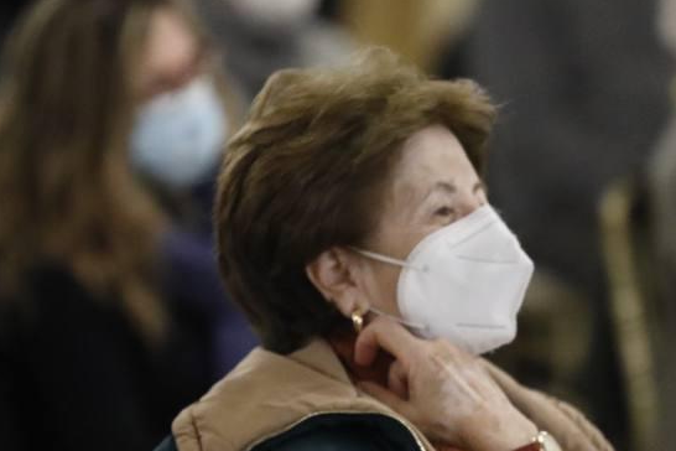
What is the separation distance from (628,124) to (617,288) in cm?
202

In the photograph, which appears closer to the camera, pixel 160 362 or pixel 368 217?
pixel 368 217

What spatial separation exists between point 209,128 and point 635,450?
140 centimetres

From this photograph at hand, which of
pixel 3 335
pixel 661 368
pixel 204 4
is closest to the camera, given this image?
pixel 3 335

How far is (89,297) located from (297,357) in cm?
245

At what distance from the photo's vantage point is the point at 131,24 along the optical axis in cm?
694

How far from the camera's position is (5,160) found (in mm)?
6868

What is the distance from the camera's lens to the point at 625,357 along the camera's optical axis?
8.19 meters

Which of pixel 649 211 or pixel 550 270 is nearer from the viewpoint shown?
pixel 649 211

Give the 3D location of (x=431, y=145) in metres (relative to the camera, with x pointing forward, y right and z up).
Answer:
(4.30, 0.08, 0.06)

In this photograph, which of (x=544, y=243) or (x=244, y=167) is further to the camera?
(x=544, y=243)

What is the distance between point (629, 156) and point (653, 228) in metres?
1.84

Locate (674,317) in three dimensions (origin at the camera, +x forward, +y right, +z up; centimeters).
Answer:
(782, 50, -14)

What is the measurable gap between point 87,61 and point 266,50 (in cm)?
263

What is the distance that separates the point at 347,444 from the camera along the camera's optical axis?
13.4 ft

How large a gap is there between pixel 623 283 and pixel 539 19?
2.13 metres

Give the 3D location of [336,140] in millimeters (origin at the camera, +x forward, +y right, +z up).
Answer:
(4209, -1, 67)

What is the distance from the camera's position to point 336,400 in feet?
13.4

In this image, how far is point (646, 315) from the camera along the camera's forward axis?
8.14 m

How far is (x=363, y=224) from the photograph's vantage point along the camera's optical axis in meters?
4.27

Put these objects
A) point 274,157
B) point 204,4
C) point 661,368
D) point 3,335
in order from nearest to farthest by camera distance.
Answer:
point 274,157, point 3,335, point 661,368, point 204,4

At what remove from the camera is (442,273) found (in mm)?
4258

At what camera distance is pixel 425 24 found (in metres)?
16.5
